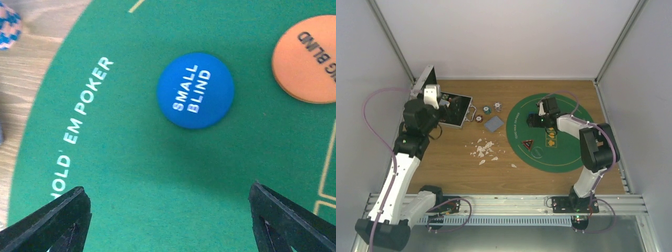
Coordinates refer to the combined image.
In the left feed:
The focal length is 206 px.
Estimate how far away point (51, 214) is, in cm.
6.6
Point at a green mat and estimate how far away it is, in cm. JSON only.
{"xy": [121, 173], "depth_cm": 14.3}
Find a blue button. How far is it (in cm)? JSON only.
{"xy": [195, 90], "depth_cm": 12.9}
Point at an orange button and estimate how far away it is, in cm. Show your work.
Pixel: (309, 57)
Opposite edges: (303, 20), (303, 101)
Apparent size = 101 − 20 = 81 px
Actual size ≈ 4.6 cm
Depth = focal length × actual size ÷ apparent size = 206 × 4.6 ÷ 81 = 11.7 cm
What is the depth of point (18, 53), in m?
0.19
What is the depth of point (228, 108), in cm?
12.4
